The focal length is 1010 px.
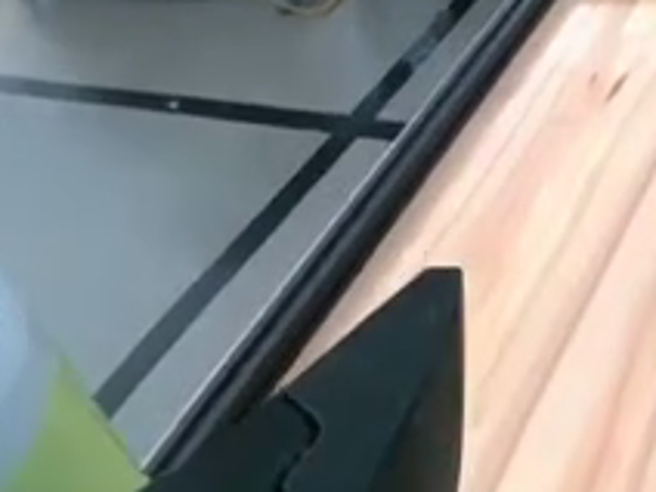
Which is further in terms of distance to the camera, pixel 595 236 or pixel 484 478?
pixel 595 236

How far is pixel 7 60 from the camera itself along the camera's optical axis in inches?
129.64

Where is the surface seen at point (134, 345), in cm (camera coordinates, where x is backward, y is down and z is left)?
(-204.0, 18.5, 36.1)

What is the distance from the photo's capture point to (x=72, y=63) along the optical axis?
3.129 metres

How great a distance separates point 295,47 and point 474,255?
2324 mm

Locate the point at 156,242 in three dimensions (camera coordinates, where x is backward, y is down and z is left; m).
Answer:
(-2.281, -0.013, 0.363)

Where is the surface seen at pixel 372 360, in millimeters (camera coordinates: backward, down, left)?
(-84, 9, -4)

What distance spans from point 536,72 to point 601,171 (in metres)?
0.123

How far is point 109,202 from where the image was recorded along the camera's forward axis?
2.466 m

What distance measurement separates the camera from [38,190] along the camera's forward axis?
8.559ft

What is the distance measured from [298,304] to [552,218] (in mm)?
142

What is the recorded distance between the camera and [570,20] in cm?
68.1

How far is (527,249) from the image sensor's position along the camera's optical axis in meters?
0.519

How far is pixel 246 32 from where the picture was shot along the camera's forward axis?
2.938m

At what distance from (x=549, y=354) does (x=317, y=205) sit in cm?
173.8

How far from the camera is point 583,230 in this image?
1.687ft

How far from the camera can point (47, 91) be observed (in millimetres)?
3030

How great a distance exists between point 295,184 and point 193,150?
367mm
